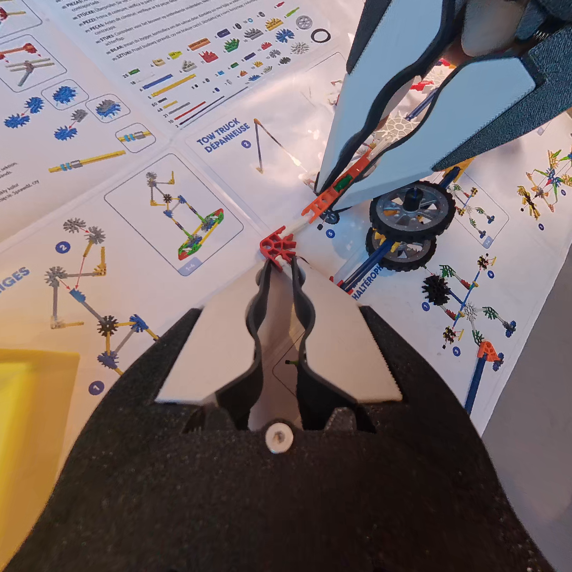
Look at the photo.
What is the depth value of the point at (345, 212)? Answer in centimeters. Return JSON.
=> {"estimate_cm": 18.1}
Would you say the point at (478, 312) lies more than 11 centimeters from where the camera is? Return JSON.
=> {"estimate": true}
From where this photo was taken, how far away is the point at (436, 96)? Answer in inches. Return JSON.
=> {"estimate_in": 4.2}
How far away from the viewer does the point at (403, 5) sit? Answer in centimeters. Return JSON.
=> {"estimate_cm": 9.7}
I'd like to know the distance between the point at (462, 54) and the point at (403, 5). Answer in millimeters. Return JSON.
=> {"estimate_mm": 54}
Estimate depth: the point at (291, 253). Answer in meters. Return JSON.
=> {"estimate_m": 0.155}
